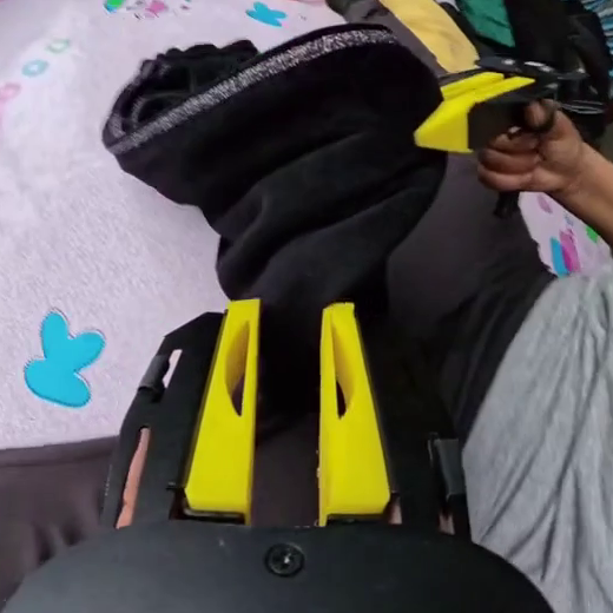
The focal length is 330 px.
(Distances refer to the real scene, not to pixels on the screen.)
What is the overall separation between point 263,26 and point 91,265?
623 mm

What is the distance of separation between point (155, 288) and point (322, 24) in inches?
30.07

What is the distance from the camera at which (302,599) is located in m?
0.041

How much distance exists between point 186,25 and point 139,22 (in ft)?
0.309

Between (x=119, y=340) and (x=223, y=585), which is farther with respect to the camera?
(x=119, y=340)

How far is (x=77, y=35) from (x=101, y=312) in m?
0.538

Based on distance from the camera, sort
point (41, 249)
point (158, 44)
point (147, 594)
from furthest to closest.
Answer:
point (158, 44) > point (41, 249) > point (147, 594)

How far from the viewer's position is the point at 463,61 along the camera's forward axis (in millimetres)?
712

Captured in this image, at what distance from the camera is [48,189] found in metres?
0.335

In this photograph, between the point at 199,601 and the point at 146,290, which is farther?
the point at 146,290

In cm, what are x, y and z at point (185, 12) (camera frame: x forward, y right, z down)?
(49.6, -23.4, -61.1)

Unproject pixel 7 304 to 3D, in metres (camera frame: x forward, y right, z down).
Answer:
(0.289, -0.346, -0.002)

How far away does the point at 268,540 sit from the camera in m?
0.049

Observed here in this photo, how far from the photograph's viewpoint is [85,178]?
359 millimetres

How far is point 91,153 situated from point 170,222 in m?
0.159

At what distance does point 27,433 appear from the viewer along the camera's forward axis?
10.68 inches

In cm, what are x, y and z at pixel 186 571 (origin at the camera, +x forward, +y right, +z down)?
(4.3, -1.9, 4.5)

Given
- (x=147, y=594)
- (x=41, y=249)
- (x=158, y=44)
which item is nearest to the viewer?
(x=147, y=594)

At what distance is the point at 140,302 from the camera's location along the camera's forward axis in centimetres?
35.9

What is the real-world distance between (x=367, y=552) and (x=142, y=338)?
1.183 feet

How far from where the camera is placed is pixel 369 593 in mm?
42

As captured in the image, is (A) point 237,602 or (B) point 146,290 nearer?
(A) point 237,602

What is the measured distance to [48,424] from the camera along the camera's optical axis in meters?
0.285
